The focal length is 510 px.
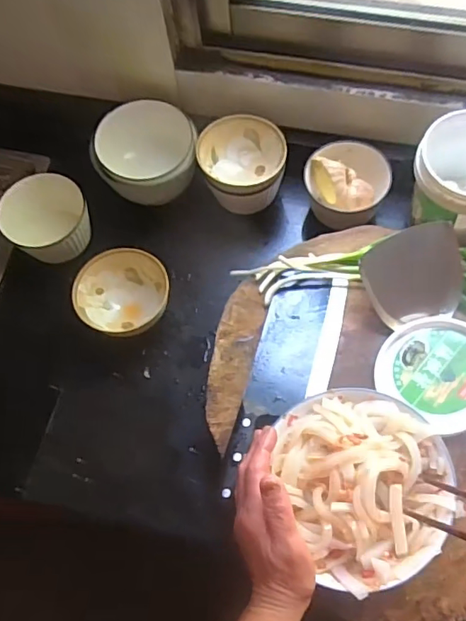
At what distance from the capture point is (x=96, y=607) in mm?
1238

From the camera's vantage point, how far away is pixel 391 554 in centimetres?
41.7

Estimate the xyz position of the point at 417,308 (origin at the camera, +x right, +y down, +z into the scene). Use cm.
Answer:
(20.5, 0.0, 55.7)

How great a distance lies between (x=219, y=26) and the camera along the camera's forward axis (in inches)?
27.14

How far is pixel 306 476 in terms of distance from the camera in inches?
17.77

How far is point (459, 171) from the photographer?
2.183 ft

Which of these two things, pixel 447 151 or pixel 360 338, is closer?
pixel 360 338

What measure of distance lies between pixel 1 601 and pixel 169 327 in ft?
3.47

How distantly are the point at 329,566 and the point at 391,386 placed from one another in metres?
0.19

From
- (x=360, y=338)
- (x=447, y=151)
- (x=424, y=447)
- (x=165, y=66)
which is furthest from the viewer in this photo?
(x=165, y=66)

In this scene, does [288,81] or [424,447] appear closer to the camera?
[424,447]

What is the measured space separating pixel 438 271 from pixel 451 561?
30.3 centimetres

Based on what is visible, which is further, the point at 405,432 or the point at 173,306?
the point at 173,306

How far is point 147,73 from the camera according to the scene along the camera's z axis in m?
0.73

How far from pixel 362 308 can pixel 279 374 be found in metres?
0.13

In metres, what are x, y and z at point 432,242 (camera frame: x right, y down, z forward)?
(0.215, -0.069, 0.551)

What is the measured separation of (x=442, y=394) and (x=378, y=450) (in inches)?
4.19

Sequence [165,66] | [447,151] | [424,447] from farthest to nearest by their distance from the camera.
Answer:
1. [165,66]
2. [447,151]
3. [424,447]

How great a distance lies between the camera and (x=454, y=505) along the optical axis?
424 millimetres

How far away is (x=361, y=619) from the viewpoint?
0.42 m

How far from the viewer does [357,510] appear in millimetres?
419

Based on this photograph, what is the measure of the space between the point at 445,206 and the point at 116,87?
0.47 meters

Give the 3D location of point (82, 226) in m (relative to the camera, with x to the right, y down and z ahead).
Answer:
(-0.194, -0.102, 0.719)
